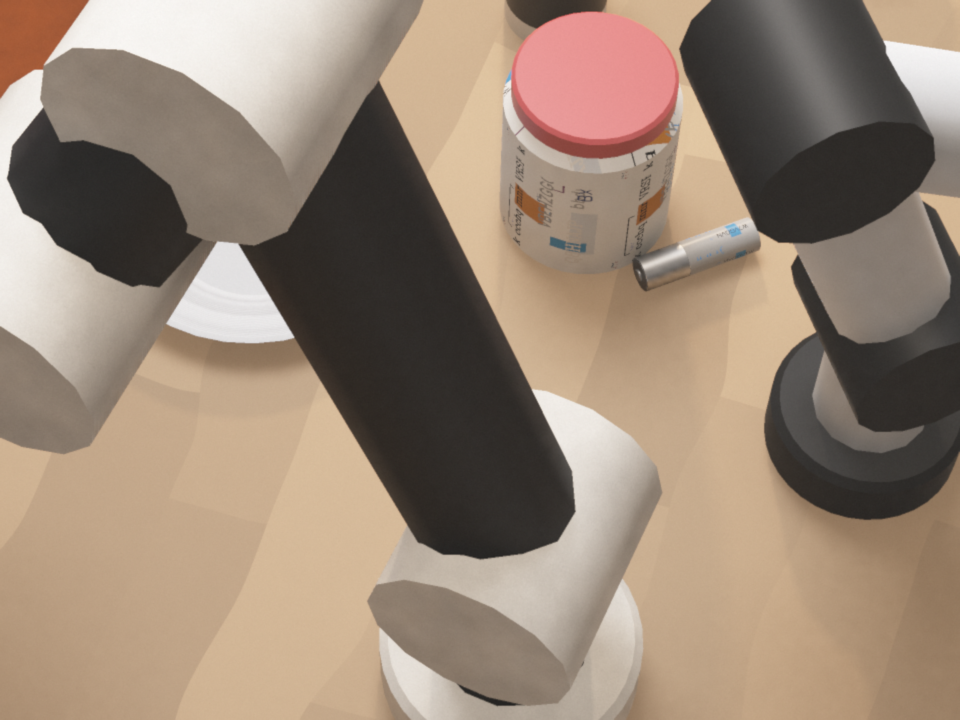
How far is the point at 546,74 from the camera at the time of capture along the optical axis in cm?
111.2

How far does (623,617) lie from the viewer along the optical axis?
3.446ft

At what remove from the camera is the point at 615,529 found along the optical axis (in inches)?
37.25

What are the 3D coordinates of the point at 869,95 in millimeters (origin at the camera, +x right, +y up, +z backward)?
(141, 96, -834)

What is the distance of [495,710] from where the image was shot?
102.6 centimetres

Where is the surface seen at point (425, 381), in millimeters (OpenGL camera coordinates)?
(-20, -8, -835)

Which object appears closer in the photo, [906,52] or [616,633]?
[906,52]

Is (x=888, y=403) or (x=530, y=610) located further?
(x=888, y=403)

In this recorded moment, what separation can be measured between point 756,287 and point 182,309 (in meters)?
0.293

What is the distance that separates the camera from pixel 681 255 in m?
1.174

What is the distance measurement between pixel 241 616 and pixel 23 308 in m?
0.364

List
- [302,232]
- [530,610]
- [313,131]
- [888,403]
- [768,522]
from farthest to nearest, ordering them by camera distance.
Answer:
1. [768,522]
2. [888,403]
3. [530,610]
4. [302,232]
5. [313,131]

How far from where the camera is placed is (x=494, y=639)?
36.58 inches

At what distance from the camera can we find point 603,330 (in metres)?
1.171

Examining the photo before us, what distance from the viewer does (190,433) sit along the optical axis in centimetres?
113.7

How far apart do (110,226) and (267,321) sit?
15.76 inches

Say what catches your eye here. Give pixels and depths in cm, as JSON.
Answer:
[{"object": "jar", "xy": [589, 142], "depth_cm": 109.3}]

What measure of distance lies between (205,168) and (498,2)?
57.9 cm
